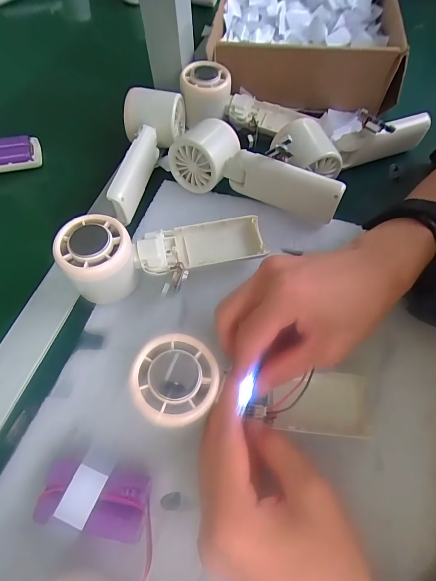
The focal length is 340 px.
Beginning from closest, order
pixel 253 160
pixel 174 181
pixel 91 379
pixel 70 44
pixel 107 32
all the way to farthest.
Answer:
pixel 91 379
pixel 253 160
pixel 174 181
pixel 107 32
pixel 70 44

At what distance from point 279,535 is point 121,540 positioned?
10.5 centimetres

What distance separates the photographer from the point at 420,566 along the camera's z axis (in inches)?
7.85

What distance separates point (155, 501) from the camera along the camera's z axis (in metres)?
0.22

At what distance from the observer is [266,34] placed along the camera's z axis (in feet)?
1.46

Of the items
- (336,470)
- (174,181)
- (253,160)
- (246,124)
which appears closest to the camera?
(336,470)

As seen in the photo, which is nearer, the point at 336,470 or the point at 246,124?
the point at 336,470

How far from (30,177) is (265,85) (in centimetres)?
29.1

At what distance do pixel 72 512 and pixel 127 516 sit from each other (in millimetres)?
32

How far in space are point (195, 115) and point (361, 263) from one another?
0.28 m

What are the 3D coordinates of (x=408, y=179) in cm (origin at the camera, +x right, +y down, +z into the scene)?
(20.6, -12.0, 36.2)

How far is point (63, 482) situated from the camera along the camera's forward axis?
0.21 m

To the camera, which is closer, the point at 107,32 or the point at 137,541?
the point at 137,541

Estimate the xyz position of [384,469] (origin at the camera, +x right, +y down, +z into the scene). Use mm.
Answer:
(113, 122, 228)

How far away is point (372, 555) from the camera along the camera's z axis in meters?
0.20

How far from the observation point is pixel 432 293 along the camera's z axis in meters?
0.25

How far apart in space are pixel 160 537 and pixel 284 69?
43.4cm

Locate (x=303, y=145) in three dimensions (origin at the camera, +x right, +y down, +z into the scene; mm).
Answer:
(90, -152, 351)

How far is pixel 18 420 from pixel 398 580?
0.27 metres

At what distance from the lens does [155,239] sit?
0.28 metres

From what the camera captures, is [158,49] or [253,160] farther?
[158,49]

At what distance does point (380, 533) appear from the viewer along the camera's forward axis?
0.687 feet

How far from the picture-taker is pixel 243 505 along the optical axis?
0.17 m
